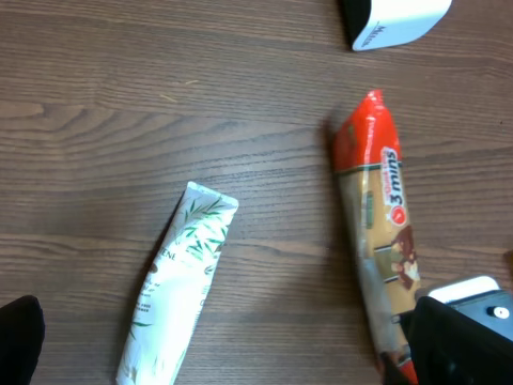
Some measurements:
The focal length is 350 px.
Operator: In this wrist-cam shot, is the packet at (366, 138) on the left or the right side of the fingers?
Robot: Right for the packet at (366, 138).
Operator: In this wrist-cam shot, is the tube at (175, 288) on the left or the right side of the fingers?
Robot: Left for the tube at (175, 288).
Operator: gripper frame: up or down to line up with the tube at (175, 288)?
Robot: Move the gripper down.
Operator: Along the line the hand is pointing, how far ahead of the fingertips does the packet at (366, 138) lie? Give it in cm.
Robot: Around 22.1 cm to go.
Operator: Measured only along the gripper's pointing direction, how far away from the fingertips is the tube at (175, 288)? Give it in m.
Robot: Looks like 0.157 m.
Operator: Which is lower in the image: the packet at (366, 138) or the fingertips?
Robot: In the image, the fingertips appear lower than the packet at (366, 138).
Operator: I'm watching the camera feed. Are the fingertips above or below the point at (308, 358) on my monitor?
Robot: The fingertips appear above the point at (308, 358) in the photo.
